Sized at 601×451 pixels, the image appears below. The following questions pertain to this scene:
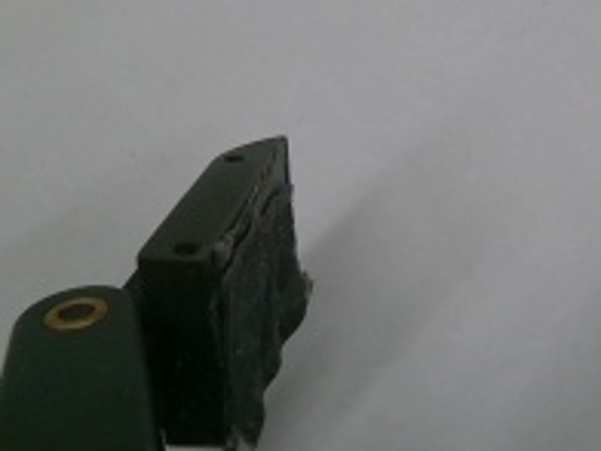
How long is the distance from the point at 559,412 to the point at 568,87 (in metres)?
0.079

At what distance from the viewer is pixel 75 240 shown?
133 millimetres

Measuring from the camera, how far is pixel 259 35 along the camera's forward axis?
153 mm

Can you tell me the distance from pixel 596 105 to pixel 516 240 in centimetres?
4.5

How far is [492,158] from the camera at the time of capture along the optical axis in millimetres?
147

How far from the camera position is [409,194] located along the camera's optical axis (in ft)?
0.467

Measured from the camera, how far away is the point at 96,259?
0.433 feet

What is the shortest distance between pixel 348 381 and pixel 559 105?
0.276 ft

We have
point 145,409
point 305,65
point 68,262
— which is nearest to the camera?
point 145,409

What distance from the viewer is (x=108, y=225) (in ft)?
0.441

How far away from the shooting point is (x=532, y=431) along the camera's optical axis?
12.6 centimetres

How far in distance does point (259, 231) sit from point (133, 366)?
0.024 metres

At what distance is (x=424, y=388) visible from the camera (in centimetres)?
12.8

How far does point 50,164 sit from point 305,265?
0.053m

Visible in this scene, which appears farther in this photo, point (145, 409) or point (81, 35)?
point (81, 35)

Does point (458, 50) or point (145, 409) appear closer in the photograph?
point (145, 409)

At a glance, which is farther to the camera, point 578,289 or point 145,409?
point 578,289

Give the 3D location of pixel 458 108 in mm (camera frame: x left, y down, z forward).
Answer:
(-37, -27, 151)

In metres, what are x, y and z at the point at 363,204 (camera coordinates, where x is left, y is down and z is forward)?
(-0.014, -0.005, 0.141)

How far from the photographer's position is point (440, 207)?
14.2 cm

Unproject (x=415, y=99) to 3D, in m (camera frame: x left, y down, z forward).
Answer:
(-0.027, -0.029, 0.151)

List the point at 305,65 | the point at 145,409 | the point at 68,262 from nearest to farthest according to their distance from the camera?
the point at 145,409 → the point at 68,262 → the point at 305,65

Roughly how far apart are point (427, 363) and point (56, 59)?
0.324 ft
